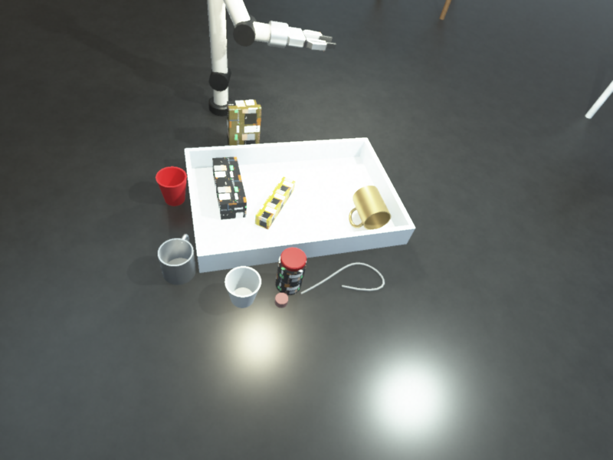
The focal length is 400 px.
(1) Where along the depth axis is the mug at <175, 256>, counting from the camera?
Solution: 1041 mm
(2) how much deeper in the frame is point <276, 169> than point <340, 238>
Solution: 233 mm
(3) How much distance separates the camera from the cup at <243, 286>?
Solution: 1019 mm
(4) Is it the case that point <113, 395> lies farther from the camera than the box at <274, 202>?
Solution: no
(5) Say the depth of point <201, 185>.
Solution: 1224 mm
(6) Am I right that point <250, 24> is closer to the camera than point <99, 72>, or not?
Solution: yes
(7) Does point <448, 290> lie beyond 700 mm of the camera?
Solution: yes
